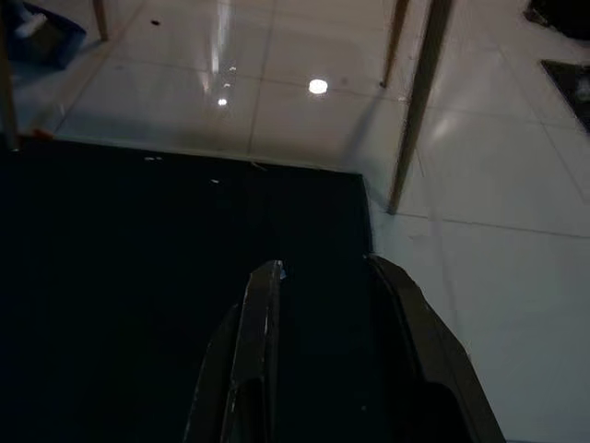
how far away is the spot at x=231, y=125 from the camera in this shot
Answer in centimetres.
115.1 centimeters
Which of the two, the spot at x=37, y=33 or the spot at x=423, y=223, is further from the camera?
The spot at x=37, y=33
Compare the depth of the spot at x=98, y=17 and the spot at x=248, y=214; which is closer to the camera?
The spot at x=248, y=214
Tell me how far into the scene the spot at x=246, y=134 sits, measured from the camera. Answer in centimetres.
113.7 centimeters
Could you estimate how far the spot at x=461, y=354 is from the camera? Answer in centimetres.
7.2 centimeters
